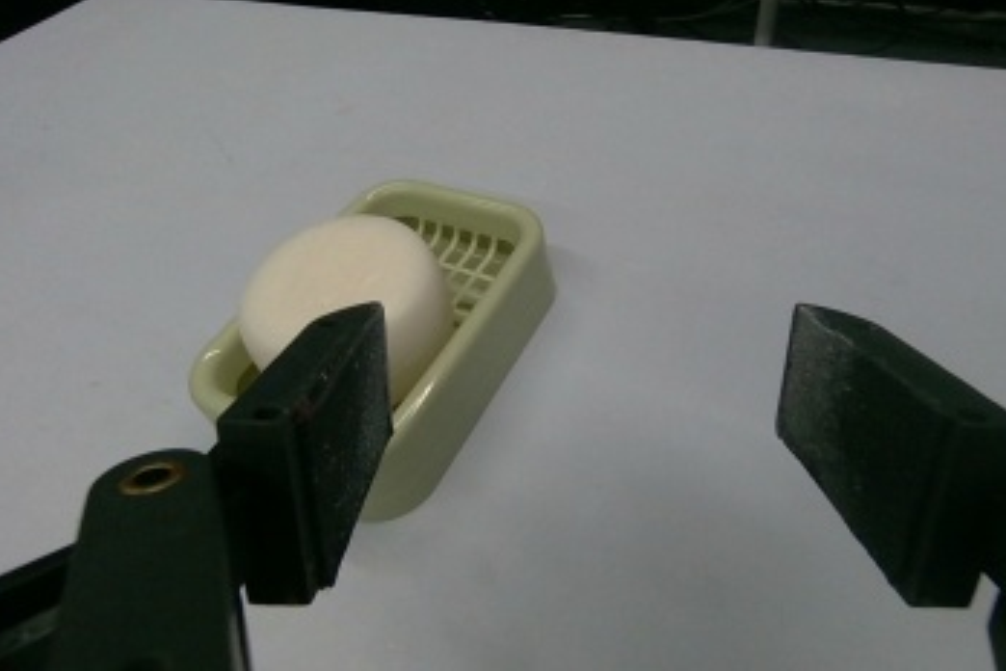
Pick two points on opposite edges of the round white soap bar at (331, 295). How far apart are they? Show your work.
Actual size ≈ 6.6 cm
Edges: (254, 275), (450, 326)
Apparent size = √((450 - 254)² + (326 - 275)²) = 203 px
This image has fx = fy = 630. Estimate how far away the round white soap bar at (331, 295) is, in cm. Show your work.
Distance from the camera = focal length × actual size / apparent size = 630 × 6.6 / 203 = 20.5 cm
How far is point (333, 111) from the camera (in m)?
0.370
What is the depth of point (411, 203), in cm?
25.8
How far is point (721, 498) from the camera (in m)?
0.189
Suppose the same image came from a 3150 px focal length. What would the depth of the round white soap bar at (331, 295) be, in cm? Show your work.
Distance from the camera = focal length × actual size / apparent size = 3150 × 6.6 / 203 = 102.4 cm
